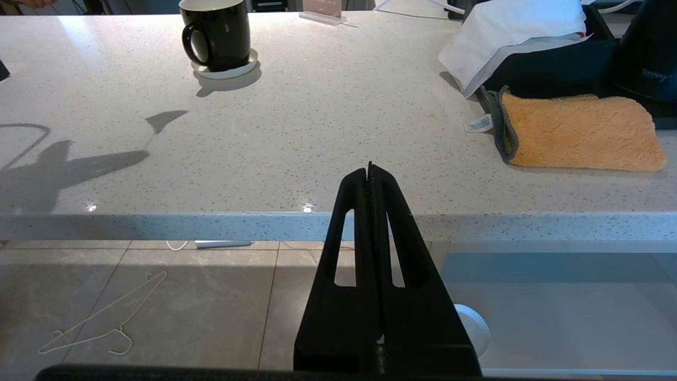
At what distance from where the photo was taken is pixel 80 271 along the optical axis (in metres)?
1.218

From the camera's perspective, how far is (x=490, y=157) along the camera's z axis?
0.330 m

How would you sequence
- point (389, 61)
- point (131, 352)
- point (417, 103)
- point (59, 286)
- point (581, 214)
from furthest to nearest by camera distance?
point (59, 286) → point (131, 352) → point (389, 61) → point (417, 103) → point (581, 214)

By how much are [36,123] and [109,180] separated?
16.3 centimetres

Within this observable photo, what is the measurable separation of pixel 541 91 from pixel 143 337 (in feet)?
4.015

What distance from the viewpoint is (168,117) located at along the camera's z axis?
39.8cm

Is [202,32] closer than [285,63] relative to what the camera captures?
Yes

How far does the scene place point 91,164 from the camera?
0.338 m

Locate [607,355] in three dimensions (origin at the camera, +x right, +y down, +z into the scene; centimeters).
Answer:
(45.3, 27.5, 56.5)

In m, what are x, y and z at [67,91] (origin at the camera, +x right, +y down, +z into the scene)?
(-0.358, -0.133, 0.440)

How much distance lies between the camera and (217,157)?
1.129 ft

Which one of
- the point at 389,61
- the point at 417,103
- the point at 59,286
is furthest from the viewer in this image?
the point at 59,286

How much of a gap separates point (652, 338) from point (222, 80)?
82.0 cm

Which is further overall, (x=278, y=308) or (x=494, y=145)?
(x=278, y=308)

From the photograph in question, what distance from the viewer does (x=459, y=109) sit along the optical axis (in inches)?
15.49

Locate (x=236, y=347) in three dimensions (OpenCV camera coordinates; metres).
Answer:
(-0.314, 0.474, 1.027)

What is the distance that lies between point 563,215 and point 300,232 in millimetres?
220

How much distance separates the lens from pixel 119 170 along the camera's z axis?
333 mm

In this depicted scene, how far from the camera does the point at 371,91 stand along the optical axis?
16.84 inches

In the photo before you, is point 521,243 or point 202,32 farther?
point 202,32

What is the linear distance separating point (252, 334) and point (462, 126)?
947 millimetres

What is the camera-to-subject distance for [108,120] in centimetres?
39.3

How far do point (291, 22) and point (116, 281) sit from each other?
43.30 inches
